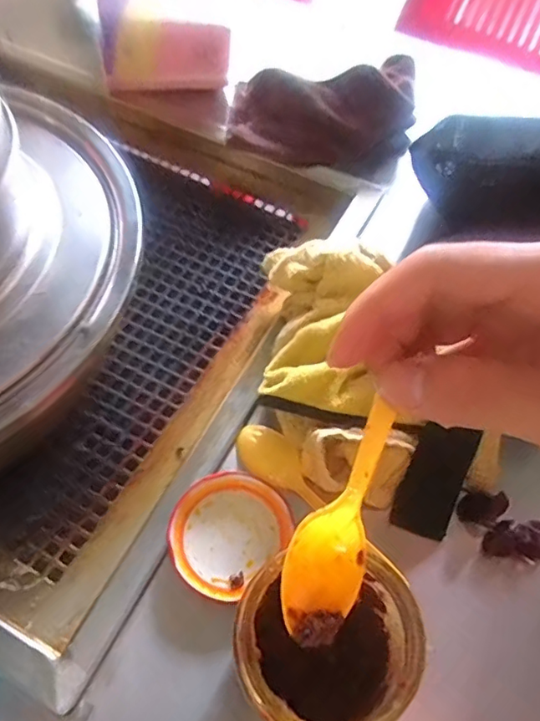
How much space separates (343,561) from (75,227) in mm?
230

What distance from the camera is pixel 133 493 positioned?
0.35 metres

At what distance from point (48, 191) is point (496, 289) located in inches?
10.10

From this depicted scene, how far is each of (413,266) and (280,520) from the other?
7.51 inches

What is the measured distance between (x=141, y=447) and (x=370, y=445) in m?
0.21

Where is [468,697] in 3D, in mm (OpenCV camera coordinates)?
(163, 276, 456)

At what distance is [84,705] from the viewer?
281 millimetres

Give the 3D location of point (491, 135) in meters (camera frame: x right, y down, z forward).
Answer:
(0.160, -0.163, 0.404)

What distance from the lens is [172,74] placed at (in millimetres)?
509

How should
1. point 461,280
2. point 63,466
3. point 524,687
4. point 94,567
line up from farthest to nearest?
point 524,687, point 63,466, point 94,567, point 461,280

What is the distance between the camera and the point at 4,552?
33.5 centimetres

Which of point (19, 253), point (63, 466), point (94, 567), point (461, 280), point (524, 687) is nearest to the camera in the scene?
point (461, 280)

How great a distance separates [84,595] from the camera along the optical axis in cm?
32.3

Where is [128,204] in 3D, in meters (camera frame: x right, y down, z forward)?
(-0.083, -0.092, 0.327)

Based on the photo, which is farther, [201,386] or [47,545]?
[201,386]

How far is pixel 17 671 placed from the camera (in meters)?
0.28

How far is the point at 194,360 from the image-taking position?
16.04 inches

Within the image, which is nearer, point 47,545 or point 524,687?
point 47,545

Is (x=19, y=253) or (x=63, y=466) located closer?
(x=19, y=253)

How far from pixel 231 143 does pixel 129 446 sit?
0.28 meters

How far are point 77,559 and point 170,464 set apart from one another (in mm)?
77

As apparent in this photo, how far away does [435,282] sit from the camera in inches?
7.58

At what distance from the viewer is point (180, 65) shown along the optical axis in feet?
1.65
